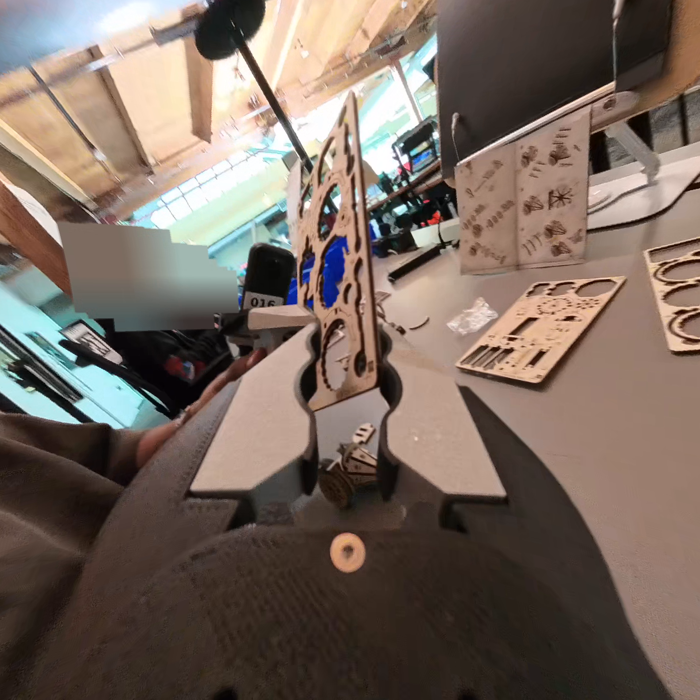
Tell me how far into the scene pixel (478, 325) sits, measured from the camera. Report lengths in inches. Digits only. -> 14.3
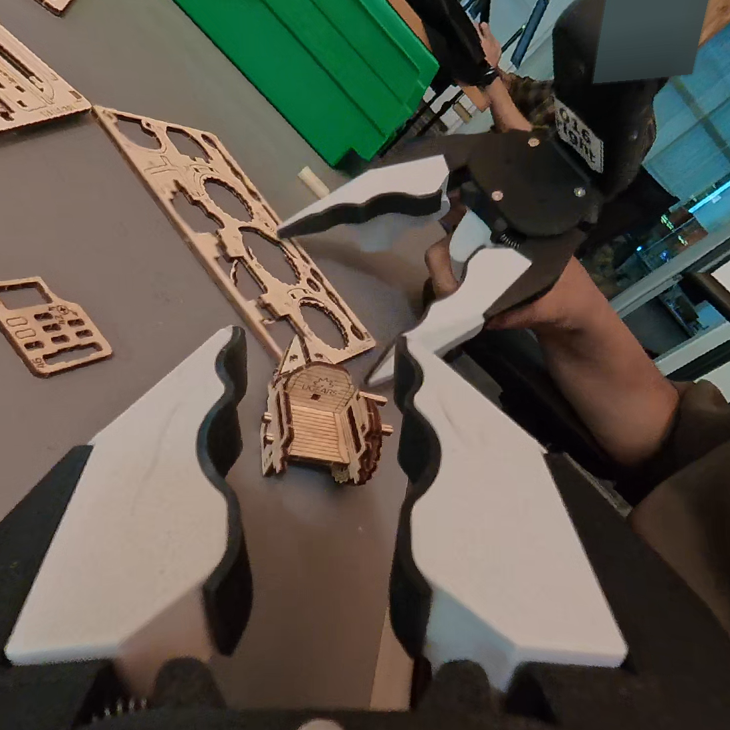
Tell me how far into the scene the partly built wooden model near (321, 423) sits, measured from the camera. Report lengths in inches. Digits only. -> 8.0
